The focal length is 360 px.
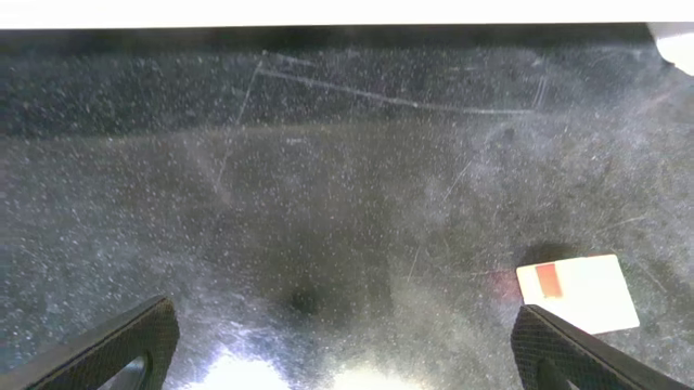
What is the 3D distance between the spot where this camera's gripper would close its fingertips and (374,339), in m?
0.189

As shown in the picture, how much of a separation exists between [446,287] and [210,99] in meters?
0.260

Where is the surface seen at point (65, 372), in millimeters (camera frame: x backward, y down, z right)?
(-63, 31, -50)

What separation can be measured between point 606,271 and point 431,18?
9.63 inches

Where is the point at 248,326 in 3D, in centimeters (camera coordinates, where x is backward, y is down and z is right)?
(-26.3, 9.5, -7.1)

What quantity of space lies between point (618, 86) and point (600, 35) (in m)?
0.066

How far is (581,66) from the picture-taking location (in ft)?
1.247

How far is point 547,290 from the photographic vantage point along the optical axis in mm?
285

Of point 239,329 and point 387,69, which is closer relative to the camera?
point 239,329

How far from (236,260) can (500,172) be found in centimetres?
24.5

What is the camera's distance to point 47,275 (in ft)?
0.842

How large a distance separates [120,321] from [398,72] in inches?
12.85

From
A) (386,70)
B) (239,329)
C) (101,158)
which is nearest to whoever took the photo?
(239,329)

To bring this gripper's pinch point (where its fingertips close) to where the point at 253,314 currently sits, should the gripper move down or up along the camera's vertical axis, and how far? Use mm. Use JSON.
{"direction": "down", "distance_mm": 57}

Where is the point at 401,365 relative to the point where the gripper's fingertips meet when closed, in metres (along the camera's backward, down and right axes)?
(-0.168, 0.096, 0.042)

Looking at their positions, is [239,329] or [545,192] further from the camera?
[545,192]

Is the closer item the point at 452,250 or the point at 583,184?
the point at 452,250

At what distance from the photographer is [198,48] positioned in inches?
12.96

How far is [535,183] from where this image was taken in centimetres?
33.0

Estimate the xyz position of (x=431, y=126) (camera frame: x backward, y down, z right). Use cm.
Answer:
(-33.5, -6.8, 8.1)

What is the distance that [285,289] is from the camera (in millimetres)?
274

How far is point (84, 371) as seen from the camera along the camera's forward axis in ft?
0.214

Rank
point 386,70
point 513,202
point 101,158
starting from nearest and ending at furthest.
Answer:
1. point 101,158
2. point 513,202
3. point 386,70

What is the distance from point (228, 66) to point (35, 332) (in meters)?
0.254

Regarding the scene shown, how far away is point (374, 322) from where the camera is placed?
0.901 feet

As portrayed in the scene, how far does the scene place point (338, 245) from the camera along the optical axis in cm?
29.0

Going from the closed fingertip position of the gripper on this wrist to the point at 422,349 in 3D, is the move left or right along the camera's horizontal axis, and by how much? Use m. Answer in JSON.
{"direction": "right", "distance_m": 0.059}
